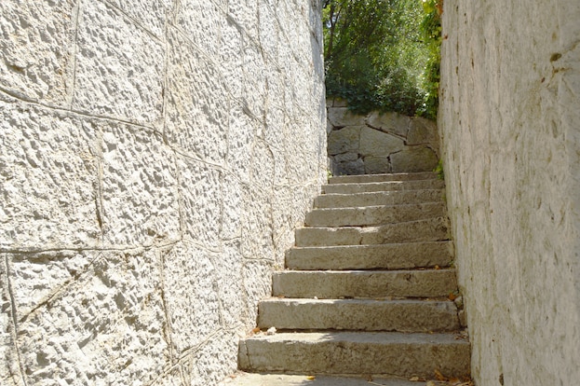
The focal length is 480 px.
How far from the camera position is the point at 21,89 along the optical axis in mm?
1256

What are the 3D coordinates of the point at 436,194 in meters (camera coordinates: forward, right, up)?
(4.19, 1.28, -0.01)

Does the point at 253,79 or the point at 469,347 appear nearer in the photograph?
the point at 469,347

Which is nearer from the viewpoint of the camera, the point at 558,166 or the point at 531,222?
the point at 558,166

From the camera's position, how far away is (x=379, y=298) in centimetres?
306

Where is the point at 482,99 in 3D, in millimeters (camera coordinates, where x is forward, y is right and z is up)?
(1605, 647, 314)

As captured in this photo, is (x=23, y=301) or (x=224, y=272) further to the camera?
(x=224, y=272)

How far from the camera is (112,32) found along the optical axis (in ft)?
5.31

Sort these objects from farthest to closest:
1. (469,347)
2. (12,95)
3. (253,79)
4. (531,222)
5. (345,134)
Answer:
(345,134)
(253,79)
(469,347)
(12,95)
(531,222)

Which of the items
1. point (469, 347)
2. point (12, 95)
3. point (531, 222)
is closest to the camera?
point (531, 222)

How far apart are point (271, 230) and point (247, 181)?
0.56m

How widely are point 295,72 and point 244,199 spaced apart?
1814mm

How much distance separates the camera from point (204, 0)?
2.37 meters

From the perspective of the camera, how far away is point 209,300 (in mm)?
2260

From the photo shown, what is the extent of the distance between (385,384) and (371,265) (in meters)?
1.12

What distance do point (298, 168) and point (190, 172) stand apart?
2052mm

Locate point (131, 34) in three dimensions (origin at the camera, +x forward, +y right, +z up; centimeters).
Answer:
(173, -57, 57)

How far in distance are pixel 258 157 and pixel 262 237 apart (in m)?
0.52

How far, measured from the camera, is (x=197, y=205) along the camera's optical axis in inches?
86.7

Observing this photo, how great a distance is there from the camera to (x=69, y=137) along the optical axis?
1409mm

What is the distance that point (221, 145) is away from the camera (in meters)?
2.50

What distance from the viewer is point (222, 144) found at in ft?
8.29

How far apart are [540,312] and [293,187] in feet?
9.74
